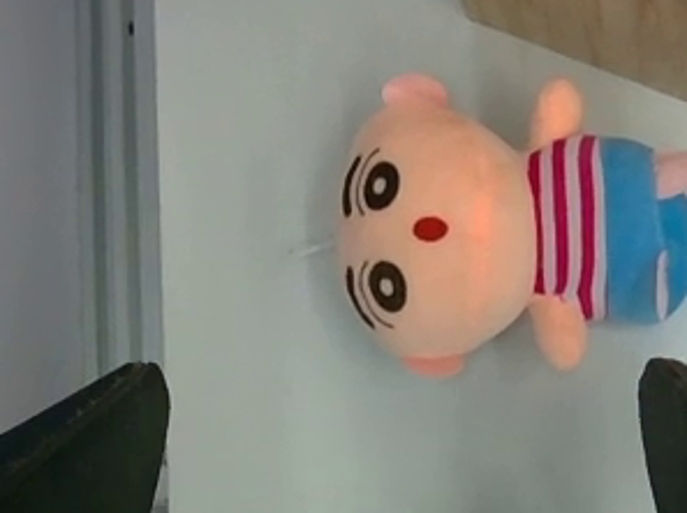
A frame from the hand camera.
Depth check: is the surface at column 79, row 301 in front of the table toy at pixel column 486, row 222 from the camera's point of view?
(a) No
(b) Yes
(a)
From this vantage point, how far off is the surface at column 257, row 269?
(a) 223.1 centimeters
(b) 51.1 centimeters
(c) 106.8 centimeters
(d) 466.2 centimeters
(b)
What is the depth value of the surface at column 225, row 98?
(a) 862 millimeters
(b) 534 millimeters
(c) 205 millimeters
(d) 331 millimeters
(b)
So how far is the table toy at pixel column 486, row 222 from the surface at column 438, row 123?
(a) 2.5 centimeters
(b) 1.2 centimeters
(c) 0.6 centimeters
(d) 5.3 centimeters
(d)
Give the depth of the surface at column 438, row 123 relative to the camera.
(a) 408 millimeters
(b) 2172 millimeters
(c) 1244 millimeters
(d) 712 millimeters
(a)
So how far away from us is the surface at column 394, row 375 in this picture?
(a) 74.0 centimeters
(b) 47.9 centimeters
(b)
